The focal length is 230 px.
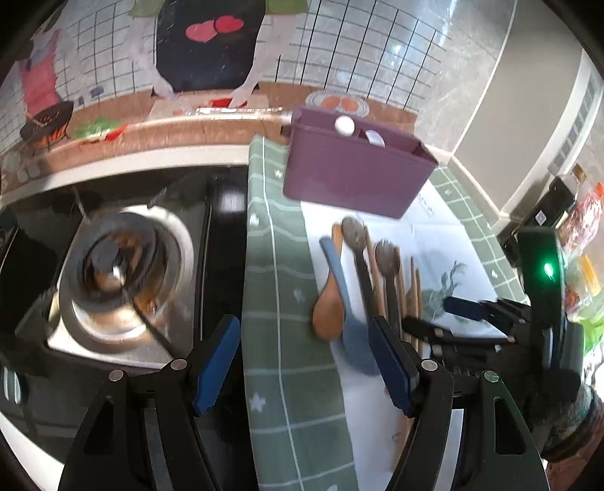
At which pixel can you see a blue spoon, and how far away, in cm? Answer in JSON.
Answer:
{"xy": [347, 302], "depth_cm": 22.1}

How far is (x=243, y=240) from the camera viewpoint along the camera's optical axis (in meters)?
0.243

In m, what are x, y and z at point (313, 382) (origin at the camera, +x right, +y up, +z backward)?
(0.009, -0.103, -0.170)

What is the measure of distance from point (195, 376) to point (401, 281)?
0.779 ft

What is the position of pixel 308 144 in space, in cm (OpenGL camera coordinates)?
(0.7, 11.9, -23.0)

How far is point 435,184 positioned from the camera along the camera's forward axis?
0.418m

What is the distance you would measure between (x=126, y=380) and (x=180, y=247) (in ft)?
0.595

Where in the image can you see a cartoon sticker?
[204, 45]

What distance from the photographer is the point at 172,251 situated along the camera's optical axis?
21.5 cm

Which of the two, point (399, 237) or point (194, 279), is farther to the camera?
point (399, 237)

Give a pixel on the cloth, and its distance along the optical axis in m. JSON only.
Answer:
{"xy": [279, 264], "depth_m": 0.220}

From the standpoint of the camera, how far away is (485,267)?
0.305 m

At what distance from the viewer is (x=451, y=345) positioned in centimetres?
13.1

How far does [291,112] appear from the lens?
1.118 feet

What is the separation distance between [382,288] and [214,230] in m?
0.194

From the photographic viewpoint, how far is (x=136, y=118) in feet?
0.898

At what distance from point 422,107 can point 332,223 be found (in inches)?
12.82

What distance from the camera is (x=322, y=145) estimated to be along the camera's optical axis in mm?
230

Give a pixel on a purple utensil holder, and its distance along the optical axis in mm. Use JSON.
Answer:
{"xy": [355, 170], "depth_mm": 255}

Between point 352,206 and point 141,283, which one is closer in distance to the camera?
point 141,283

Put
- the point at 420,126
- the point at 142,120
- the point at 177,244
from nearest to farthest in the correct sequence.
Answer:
the point at 177,244 < the point at 142,120 < the point at 420,126

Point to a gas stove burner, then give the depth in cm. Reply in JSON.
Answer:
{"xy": [113, 272], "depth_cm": 15.9}

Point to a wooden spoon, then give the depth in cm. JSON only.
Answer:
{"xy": [328, 302], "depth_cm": 21.7}
